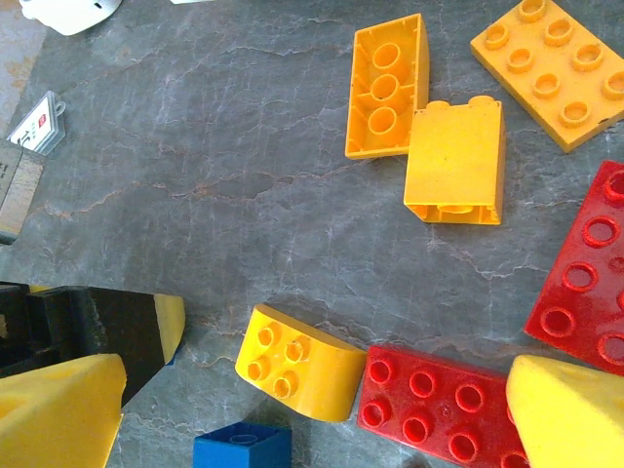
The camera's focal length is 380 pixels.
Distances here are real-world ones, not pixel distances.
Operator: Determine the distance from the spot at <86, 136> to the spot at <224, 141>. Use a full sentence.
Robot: The estimated distance from the spot at <224, 141> to the spot at <86, 136> is 16.9 cm.
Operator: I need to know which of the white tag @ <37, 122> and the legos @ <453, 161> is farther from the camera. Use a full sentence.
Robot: Checking the white tag @ <37, 122> against the legos @ <453, 161>, the farther from the camera turns out to be the white tag.
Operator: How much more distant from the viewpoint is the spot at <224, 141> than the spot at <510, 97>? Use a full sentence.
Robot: Relative to the spot at <510, 97>, the spot at <224, 141> is further back by 8.1 cm.
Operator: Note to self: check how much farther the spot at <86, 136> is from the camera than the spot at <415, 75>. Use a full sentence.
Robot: The distance from the camera to the spot at <86, 136> exceeds that to the spot at <415, 75> by 17.0 cm.
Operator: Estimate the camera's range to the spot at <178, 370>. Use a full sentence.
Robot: In this image, the depth of the spot at <178, 370> is roughly 22.3 cm.
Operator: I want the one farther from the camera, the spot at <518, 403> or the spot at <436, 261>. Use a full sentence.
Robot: Between the spot at <518, 403> and the spot at <436, 261>, the more distant from the lens is the spot at <436, 261>.
